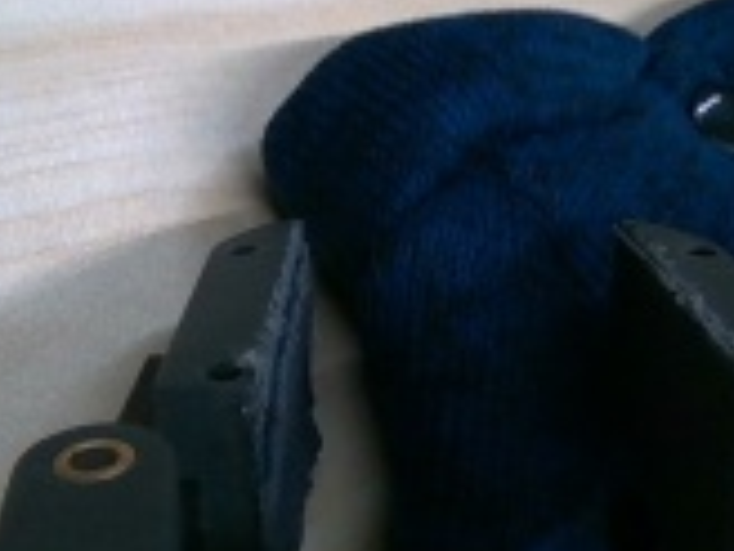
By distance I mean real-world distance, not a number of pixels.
I want to know how far the point at (190, 203) is from the point at (570, 450). 0.053 meters
From where this photo was taken, how far away is the point at (91, 477)? 0.065 meters
What's the range from the camera to the point at (140, 47)? 0.120 meters
Looking at this photo, what's the depth of the point at (570, 450)? 0.095 meters
Need to know the nearer one: the point at (190, 203) or the point at (418, 490). The point at (418, 490)
From where this photo was taken, how far away is the point at (378, 387)? 0.099 meters
The point at (422, 369): less than 0.2 meters from camera? Yes
